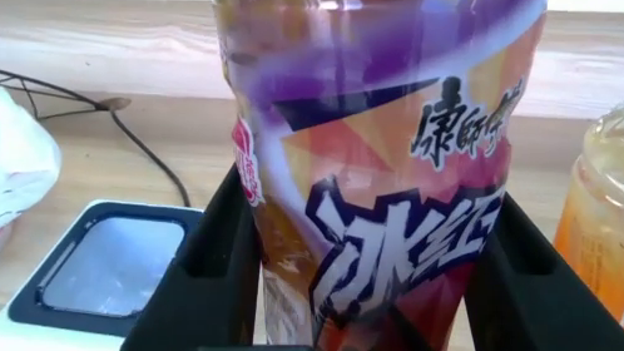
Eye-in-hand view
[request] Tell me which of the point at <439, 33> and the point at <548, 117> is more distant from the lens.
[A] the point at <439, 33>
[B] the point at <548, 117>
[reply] [B]
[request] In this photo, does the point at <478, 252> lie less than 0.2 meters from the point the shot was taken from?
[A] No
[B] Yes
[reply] [B]
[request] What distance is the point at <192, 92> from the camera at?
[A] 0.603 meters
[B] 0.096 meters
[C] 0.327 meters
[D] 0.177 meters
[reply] [A]
